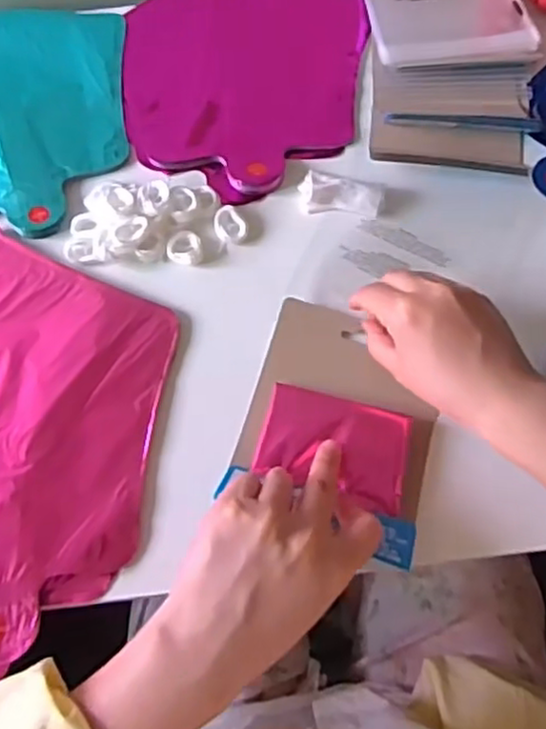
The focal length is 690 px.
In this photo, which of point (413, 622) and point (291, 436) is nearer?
point (291, 436)

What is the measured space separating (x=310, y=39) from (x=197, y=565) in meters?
0.418

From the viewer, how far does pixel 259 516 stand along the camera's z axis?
0.362 m

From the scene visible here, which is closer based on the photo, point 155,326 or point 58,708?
point 58,708

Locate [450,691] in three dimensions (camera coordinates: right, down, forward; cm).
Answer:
(11.6, 21.2, 51.4)

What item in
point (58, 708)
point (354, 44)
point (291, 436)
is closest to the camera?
point (58, 708)

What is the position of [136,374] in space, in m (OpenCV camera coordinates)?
(-0.091, 0.005, 0.462)

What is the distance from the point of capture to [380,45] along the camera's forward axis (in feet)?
1.777

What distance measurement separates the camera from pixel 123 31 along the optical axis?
0.562m

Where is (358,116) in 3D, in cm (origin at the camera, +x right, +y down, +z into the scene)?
(7.0, -20.0, 53.7)

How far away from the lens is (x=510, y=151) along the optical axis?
52.5 cm

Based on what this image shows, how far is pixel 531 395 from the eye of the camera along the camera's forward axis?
393 mm

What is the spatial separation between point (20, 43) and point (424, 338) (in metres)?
0.442

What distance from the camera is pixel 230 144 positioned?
0.519 metres

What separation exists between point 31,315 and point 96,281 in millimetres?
50

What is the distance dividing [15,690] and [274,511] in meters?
0.149

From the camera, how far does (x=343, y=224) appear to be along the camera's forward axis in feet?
1.609

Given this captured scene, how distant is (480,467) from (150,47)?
1.369 feet

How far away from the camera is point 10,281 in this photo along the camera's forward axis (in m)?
0.483

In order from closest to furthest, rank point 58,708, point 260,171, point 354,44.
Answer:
point 58,708
point 260,171
point 354,44

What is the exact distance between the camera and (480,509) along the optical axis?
43.9 cm

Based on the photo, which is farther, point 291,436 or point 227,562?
point 291,436

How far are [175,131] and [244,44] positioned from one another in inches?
3.94
